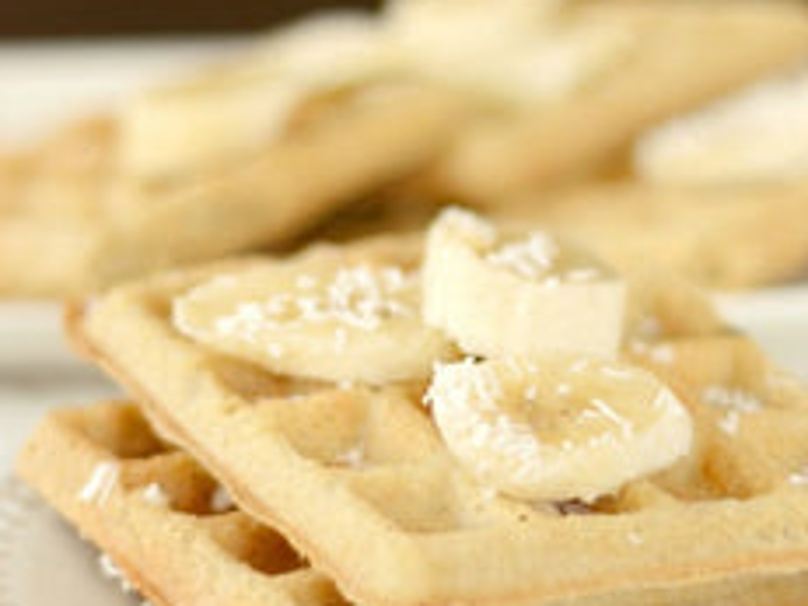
Along its longest axis, the banana slice at pixel column 316, row 320 measures 37 millimetres.
